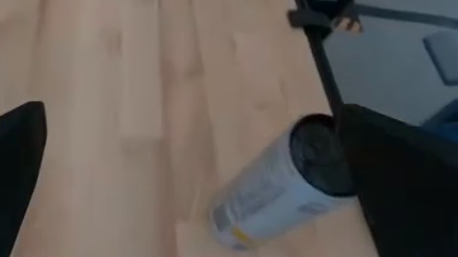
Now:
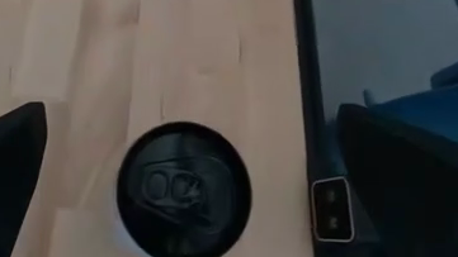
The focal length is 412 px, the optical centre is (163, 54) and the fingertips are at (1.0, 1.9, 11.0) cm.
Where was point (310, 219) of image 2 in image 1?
[365, 219]
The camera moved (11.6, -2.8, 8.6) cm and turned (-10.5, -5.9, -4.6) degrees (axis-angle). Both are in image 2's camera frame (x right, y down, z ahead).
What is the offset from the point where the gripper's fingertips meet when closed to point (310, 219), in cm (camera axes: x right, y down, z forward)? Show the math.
In image 1: (365, 219)
Lens distortion: small
Corrected for the turn = (365, 219) rotated by (10.5, 5.9, 4.6) degrees = (395, 160)
Parallax in x = 395 - 310 = 85 px
Pixels from centre = 395 - 163 = 232 px
Depth = (focal length · move right - pixels from centre · move ahead) / parallax = (412 · 11.6 - 232 · 8.6) / 85 = (4779.2 - 1995.2) / 85 = 2784 / 85 = 32.8 cm
Right of the camera = (x - centre x) · depth / focal length = (310 - 163) · 32.8 / 412 = 11.7 cm
Down from the camera = (y - centre y) · depth / focal length = (219 - 54) · 32.8 / 412 = 13.1 cm
Offset = (right, down, depth) - fingertips = (11.7, 13.1, 32.8) - (1.0, 1.9, 11.0) = (10.7, 11.2, 21.8) cm
Between the fingers? no
